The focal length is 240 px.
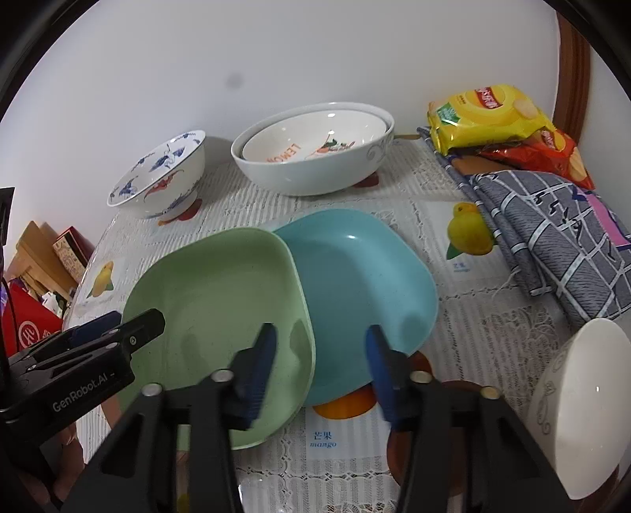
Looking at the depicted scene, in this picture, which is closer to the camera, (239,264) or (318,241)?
(239,264)

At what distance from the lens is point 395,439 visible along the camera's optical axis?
101mm

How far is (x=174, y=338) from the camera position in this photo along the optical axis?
0.153 m

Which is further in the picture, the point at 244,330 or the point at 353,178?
the point at 353,178

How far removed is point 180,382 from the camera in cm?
13.5

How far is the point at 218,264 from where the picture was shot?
0.169m

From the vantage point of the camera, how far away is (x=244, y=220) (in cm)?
26.7

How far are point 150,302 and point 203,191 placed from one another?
0.239 meters

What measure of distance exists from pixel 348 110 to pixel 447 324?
30.2cm

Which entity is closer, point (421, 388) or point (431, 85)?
point (421, 388)

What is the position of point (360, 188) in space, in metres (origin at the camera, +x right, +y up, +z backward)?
(0.046, 0.093, -0.267)

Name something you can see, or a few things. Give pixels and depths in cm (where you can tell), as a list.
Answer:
- blue plate [355,276]: 19.2 cm
- blue-and-white bowl [162,182]: 22.9 cm
- green plate [221,300]: 16.3 cm
- white bowl [580,410]
- checked cloth [552,233]
- brown dish [398,446]: 9.9 cm

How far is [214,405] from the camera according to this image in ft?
0.198

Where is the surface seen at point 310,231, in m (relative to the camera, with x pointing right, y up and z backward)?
(-0.009, 0.033, -0.211)

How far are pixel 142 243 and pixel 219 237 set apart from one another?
0.747 ft

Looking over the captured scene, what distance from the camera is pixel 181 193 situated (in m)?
0.270

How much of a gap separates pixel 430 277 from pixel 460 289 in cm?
4.7

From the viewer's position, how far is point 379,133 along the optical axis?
0.252 metres
